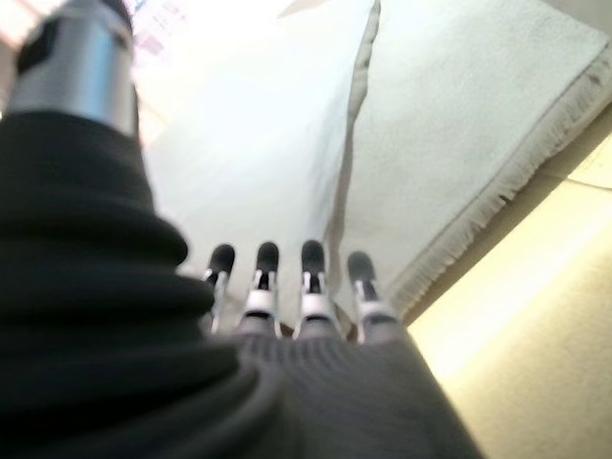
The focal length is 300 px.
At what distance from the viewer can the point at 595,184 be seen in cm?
53.4

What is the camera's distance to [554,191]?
1.740ft

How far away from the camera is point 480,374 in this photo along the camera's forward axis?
1.845 ft

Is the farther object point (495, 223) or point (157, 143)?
point (157, 143)

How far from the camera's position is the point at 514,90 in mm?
492

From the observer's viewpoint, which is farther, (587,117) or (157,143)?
(157,143)

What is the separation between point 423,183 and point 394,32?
326mm

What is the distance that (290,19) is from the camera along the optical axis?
827 millimetres

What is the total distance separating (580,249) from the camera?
0.563 m

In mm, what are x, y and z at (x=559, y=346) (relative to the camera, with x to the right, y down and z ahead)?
(415, 192, 532)

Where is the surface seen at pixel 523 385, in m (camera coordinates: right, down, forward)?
(0.354, 0.256, 0.526)

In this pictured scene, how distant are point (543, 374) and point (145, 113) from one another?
3.168 metres

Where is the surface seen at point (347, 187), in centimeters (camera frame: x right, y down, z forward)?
(6.9, -7.2, 52.3)

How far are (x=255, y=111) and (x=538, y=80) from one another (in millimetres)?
490

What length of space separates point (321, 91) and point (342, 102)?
0.193 ft

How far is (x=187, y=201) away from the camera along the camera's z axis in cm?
61.7

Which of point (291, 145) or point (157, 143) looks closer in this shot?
point (291, 145)

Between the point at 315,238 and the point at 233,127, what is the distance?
1.172 feet

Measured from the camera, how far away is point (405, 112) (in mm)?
527

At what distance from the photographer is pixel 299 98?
0.586m

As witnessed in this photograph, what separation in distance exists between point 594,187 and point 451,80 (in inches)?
11.64
